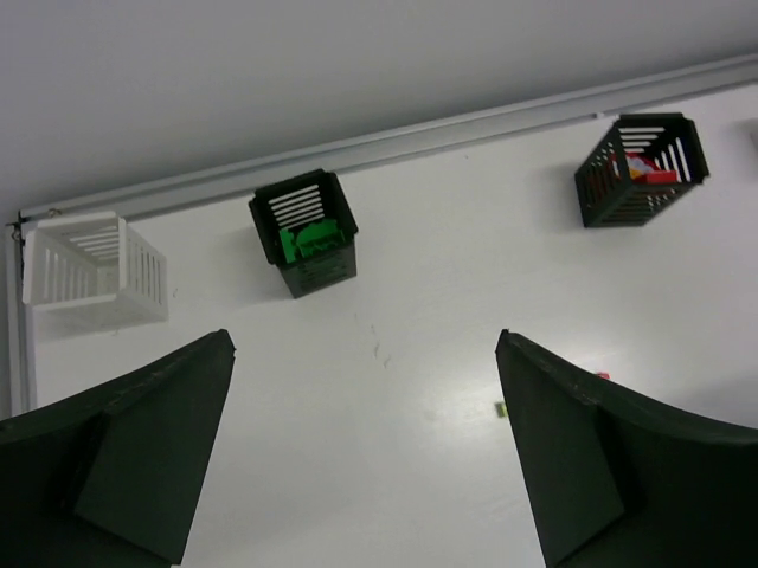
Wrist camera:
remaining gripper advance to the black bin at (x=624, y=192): 29 cm
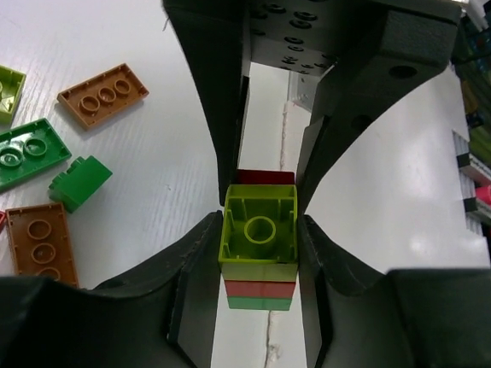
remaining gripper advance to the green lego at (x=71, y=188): 6 cm
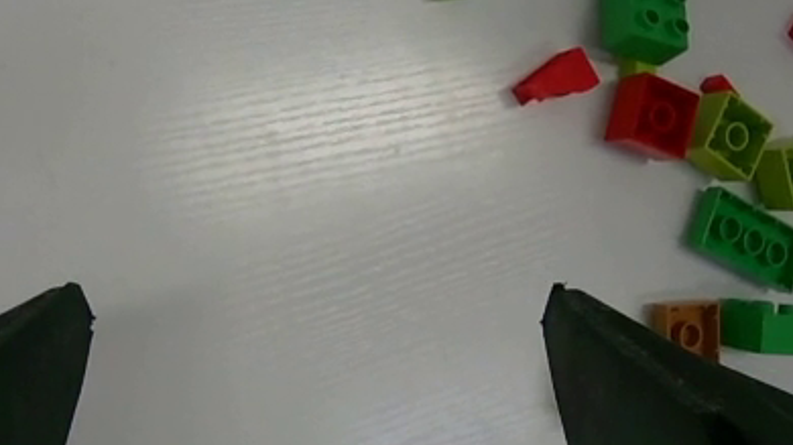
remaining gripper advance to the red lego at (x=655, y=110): 19 cm
